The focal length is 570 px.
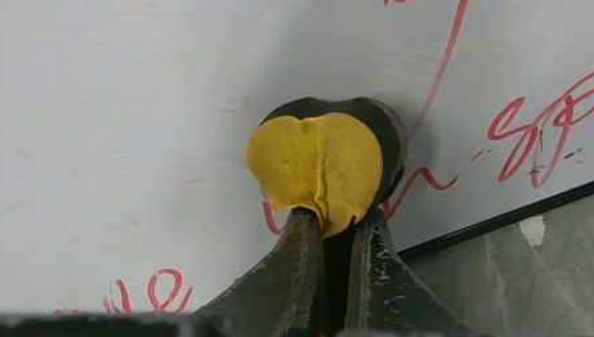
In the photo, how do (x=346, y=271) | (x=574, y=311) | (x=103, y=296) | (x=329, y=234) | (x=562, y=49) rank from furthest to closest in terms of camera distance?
(x=103, y=296) > (x=574, y=311) > (x=562, y=49) > (x=329, y=234) > (x=346, y=271)

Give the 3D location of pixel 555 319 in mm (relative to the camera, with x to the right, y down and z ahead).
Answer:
(81, 48, 172)

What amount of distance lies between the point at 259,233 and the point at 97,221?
4.7cm

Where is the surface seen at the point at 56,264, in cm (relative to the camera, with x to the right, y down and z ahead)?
(-7.3, 2.9, 18.6)

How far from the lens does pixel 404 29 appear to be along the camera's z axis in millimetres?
138

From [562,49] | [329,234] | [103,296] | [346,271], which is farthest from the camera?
[103,296]

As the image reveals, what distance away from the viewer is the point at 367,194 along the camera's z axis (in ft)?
0.40

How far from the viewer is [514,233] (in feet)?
0.59

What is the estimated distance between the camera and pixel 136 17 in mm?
132

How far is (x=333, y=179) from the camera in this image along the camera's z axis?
0.12 m

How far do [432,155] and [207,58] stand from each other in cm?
7.0

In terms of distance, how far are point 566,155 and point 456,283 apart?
0.177ft

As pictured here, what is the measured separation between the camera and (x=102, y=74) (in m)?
0.14

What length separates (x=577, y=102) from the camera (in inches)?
6.10

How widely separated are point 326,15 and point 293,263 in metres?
0.06

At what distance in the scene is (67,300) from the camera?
19.7 centimetres

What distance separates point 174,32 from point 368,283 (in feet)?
0.25

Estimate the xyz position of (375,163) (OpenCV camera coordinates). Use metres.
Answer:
(0.017, -0.001, 0.121)

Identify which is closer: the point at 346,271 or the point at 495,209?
the point at 346,271

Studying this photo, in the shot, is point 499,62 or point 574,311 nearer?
point 499,62

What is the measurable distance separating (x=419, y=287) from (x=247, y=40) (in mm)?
76

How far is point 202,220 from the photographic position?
6.96 inches

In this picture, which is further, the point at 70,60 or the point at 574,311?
the point at 574,311
